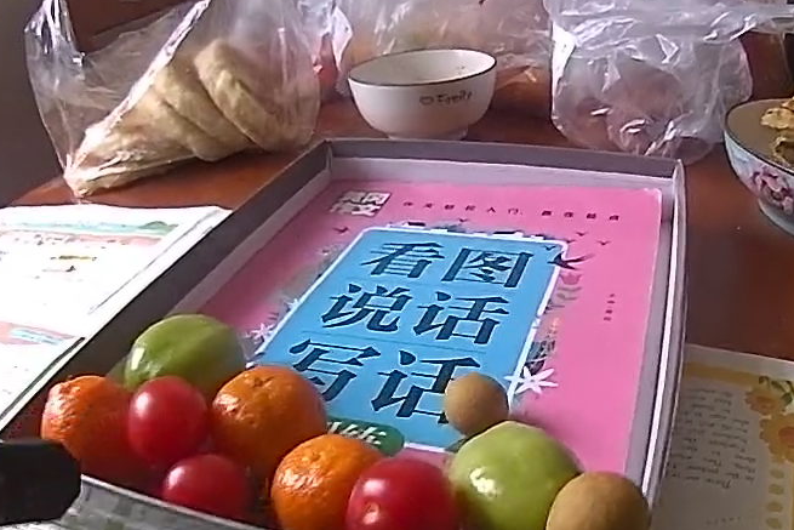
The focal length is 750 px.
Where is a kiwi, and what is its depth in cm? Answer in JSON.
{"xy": [600, 514], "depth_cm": 17.3}
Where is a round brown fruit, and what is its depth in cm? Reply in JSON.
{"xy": [472, 405], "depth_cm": 26.0}
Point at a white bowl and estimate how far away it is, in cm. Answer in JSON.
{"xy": [424, 93], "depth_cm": 50.0}
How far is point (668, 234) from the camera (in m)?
0.392
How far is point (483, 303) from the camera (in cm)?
34.1
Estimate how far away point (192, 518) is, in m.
0.206
